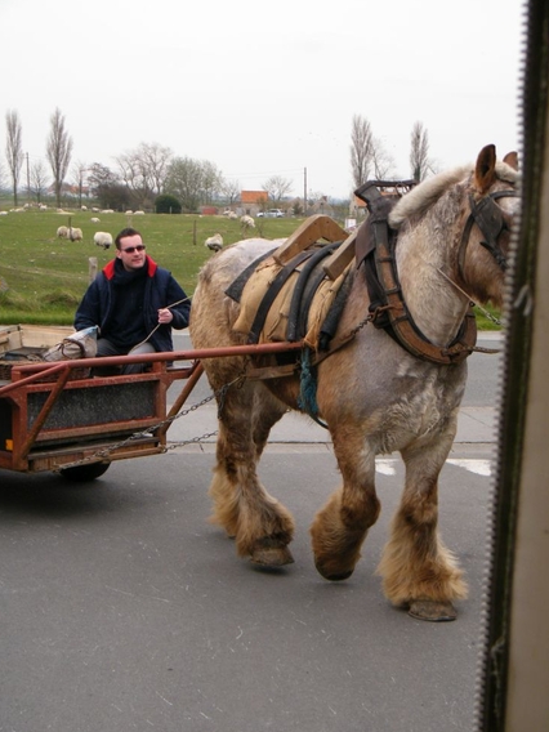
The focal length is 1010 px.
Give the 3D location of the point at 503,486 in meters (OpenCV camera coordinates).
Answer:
(0.27, 0.14, 1.20)

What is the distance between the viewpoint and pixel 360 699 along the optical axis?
3920 mm

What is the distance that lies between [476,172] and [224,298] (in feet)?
6.89

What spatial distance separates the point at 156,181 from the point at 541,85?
78706 mm

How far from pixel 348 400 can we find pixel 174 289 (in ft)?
9.22

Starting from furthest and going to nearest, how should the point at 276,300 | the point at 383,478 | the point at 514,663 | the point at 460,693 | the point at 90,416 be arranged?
the point at 383,478 > the point at 90,416 > the point at 276,300 > the point at 460,693 > the point at 514,663

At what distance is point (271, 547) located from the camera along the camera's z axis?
215 inches

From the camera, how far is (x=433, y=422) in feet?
14.8

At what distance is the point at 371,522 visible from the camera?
4.64 metres

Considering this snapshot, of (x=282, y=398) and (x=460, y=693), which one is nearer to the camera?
(x=460, y=693)

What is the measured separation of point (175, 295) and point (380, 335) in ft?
9.26

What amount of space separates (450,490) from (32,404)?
294 centimetres

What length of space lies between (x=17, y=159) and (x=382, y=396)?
78.3 m

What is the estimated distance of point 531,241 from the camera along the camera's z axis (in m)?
1.14

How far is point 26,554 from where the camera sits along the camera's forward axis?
18.0ft

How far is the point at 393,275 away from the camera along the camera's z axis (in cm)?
445

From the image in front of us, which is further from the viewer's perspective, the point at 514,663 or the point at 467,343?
the point at 467,343

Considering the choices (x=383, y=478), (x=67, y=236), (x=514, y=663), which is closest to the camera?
(x=514, y=663)

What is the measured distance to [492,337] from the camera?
14716 mm

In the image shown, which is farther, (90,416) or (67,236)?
(67,236)

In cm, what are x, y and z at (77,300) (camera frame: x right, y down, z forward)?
(-333, -110, 1720)

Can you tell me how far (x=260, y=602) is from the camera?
16.3ft

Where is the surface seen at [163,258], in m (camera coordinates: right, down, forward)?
(-3.42, -3.31, 31.13)
